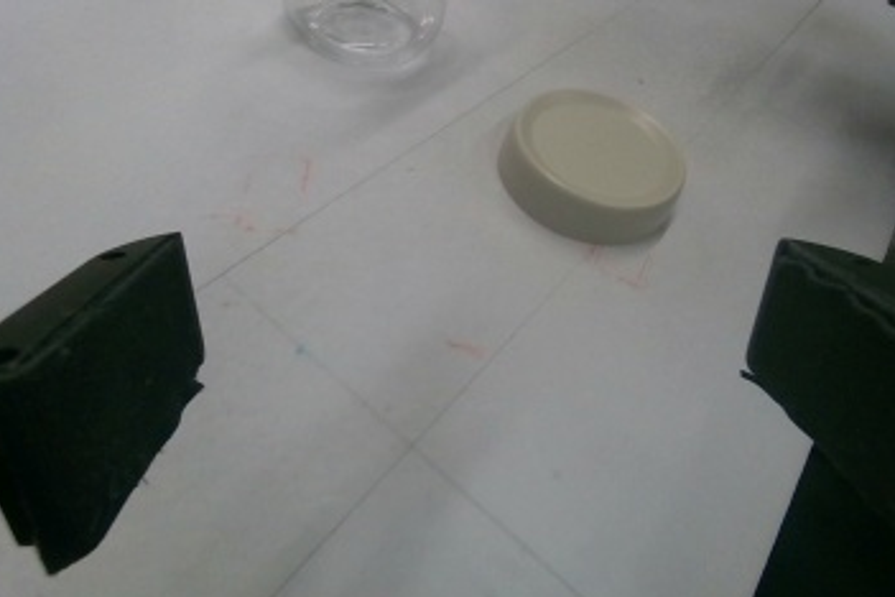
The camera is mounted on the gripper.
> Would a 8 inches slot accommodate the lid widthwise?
yes
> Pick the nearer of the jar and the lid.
lid
